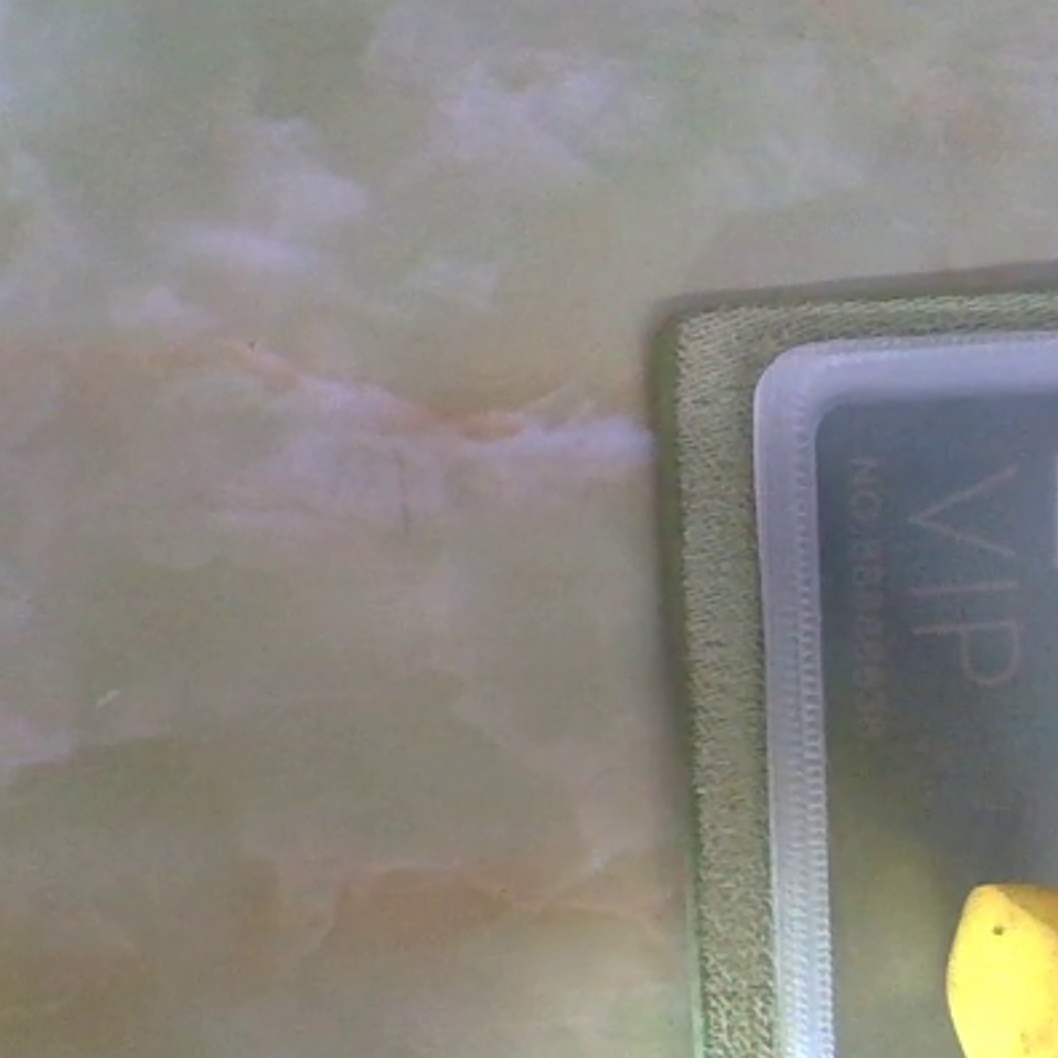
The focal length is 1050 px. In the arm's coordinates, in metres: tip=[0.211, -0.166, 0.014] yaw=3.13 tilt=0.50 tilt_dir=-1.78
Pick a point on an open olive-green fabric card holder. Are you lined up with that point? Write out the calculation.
Open olive-green fabric card holder: pixel (712, 757)
Going straight down, the gripper lands at: (430, 860)
Offset right in the picture ≈ 0.027 m
Offset up in the picture ≈ 0.009 m
Picture right, in the arm's axes = (cos(yaw), sin(yaw)) = (cos(3.13), sin(3.13)) = (-1.000, 0.012)
Picture up, in the arm's axes = (-sin(yaw), cos(yaw)) = (-0.012, -1.000)
Move = offset right · picture right + offset up · picture up = 0.027 · (-1.000, 0.012) + 0.009 · (-0.012, -1.000) = (-0.027, -0.009) m
Goal = tip + move = (0.211, -0.166) + (-0.027, -0.009) = (0.184, -0.175) m
Distance to move = √((-0.027)² + (-0.009)²) = 0.028 m
Lined up (within 0.02 m)? 0.028 ≥ 0.02, so no
